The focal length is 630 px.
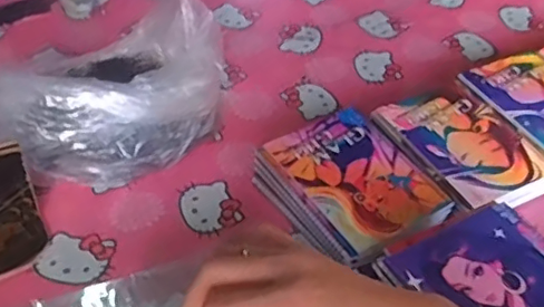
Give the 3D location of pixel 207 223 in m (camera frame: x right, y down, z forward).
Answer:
(-0.080, 0.087, 0.787)

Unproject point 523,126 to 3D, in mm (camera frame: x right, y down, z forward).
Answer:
(347, -37, 885)

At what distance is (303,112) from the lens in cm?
95.9

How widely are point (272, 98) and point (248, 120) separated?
66 mm

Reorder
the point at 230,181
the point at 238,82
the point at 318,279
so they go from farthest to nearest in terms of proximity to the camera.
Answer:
the point at 238,82, the point at 230,181, the point at 318,279

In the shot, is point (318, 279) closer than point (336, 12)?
Yes

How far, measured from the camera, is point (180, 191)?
824mm

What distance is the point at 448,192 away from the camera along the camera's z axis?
785 mm

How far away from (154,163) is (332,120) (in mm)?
245

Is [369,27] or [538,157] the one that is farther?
[369,27]

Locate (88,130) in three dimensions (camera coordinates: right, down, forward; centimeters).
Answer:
(-22.1, -2.8, 75.8)

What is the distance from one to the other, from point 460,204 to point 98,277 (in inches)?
17.21

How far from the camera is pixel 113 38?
1.085m

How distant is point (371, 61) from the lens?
3.460ft

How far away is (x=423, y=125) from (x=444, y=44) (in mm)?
289

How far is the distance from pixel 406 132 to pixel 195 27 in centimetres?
31.9

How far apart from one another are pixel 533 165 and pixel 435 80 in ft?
0.768

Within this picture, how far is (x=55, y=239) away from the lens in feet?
2.471

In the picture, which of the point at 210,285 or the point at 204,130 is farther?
the point at 204,130

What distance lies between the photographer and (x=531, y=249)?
0.642 meters

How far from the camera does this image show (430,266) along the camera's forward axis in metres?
0.617

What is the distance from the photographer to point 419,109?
89.3 centimetres

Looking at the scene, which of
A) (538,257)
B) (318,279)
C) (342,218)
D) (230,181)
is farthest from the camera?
(230,181)
